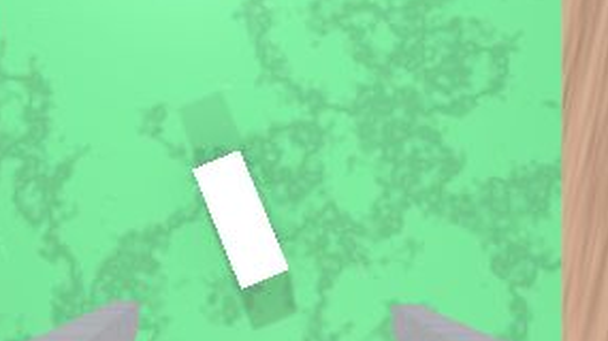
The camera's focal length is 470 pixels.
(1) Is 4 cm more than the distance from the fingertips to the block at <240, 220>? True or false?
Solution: False
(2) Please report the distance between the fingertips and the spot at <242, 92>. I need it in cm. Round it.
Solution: The spot at <242, 92> is 11 cm away.
